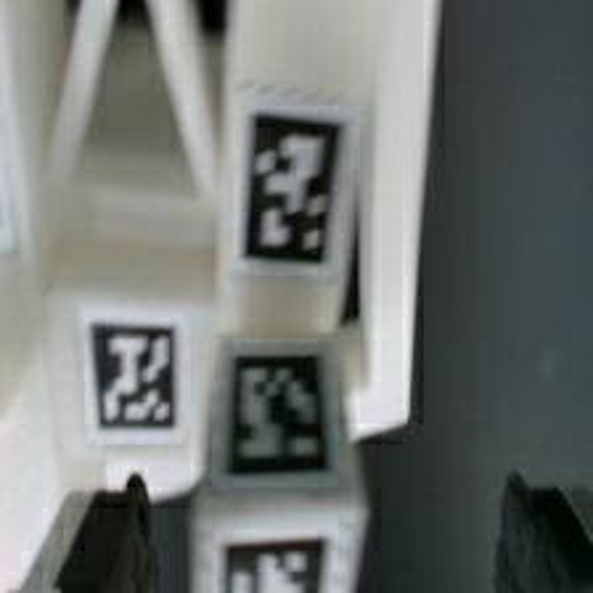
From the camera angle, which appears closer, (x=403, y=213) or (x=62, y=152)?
(x=62, y=152)

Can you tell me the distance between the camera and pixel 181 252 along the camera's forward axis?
100 millimetres

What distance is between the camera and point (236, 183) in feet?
0.289

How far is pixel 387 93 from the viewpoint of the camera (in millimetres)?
161

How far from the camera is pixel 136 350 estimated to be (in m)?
0.100

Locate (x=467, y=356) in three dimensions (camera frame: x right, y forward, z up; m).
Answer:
(0.102, 0.257, -0.022)

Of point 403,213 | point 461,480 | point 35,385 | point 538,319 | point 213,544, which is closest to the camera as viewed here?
point 213,544

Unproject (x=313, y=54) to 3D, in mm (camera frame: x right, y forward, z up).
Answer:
(2, 80, 26)

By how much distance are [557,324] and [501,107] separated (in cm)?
10.2

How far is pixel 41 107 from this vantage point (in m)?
0.088

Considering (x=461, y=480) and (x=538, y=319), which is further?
(x=461, y=480)

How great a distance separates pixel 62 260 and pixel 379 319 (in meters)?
0.142

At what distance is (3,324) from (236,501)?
0.060 m

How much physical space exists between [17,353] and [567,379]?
0.987 ft

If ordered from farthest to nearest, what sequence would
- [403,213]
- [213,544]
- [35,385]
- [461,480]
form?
[461,480] > [403,213] > [35,385] > [213,544]

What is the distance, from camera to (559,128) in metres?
0.207

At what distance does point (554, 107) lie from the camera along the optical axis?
0.663ft

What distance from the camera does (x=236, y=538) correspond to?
75mm

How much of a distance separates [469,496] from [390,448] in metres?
0.075

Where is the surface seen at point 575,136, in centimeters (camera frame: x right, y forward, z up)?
(13.8, 21.0, 4.4)

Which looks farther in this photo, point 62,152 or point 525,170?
point 525,170

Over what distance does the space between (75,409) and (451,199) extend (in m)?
0.179

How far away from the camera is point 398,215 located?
181 millimetres
